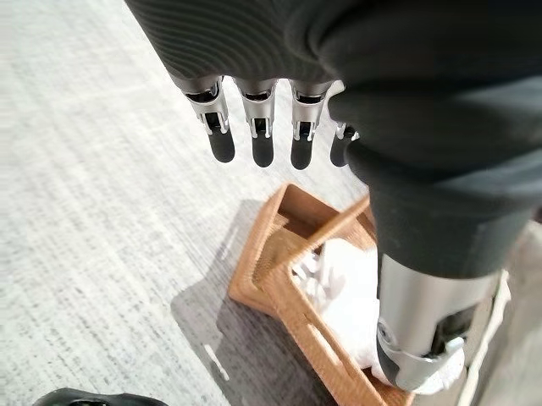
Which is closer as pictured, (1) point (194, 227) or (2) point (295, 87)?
(2) point (295, 87)

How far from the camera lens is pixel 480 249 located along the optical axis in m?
0.06

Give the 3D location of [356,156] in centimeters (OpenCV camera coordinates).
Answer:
(2.1, -1.6, 6.9)

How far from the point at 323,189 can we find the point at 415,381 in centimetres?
73.5

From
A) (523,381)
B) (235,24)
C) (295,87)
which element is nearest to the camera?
(235,24)

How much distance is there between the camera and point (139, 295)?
47.8 cm

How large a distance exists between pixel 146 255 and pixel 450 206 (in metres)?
0.54

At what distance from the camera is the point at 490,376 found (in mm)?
444

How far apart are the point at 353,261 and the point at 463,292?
43.6 centimetres

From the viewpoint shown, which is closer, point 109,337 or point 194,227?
point 109,337

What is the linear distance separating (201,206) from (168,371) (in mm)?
321

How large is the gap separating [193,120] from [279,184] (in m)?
0.28

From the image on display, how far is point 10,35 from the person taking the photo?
559 millimetres

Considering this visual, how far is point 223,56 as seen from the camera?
7.6 cm

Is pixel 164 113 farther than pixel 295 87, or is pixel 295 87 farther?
pixel 164 113

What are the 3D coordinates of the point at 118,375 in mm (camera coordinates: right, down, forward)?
(-250, 247, 423)

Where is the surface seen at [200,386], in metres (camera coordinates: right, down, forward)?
(-0.132, 0.289, 0.464)

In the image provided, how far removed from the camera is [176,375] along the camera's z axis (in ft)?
1.50

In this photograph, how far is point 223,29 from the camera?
0.07 meters

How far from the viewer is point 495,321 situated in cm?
57.2

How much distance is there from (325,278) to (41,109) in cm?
65.1

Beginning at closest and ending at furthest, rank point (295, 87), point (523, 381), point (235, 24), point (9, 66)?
point (235, 24)
point (295, 87)
point (523, 381)
point (9, 66)

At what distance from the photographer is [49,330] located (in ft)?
1.34
